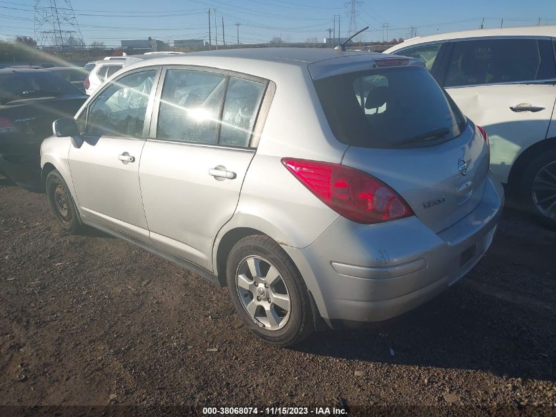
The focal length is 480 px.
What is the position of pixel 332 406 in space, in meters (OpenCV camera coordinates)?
(0.29, 1.05, 2.55)

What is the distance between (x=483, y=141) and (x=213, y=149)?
1982 millimetres

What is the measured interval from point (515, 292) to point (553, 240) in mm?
1244

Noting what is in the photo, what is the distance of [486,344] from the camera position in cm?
296

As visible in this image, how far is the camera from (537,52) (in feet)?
16.1

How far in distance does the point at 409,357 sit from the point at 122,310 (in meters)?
2.11

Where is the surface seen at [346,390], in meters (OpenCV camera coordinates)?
(0.38, 1.01, 2.67)

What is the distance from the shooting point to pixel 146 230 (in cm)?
389

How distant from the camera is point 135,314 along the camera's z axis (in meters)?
3.57

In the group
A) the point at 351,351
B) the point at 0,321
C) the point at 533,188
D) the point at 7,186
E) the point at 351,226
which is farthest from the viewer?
the point at 7,186

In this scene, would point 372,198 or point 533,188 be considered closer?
point 372,198

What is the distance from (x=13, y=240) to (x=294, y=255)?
3.81 meters

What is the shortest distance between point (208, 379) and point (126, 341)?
759mm

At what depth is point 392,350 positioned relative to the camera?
299 centimetres

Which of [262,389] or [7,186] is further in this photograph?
[7,186]

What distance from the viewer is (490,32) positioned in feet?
17.5

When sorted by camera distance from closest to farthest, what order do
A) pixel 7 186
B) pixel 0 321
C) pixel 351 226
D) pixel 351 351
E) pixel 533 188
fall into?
1. pixel 351 226
2. pixel 351 351
3. pixel 0 321
4. pixel 533 188
5. pixel 7 186

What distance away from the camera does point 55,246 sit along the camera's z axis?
4.92m

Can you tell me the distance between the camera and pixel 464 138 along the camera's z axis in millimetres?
3225

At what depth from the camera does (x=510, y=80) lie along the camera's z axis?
5.04 metres

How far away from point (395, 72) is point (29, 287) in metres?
3.39

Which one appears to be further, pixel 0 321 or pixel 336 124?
pixel 0 321

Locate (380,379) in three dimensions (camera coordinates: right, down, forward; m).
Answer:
(0.58, 0.97, 2.73)
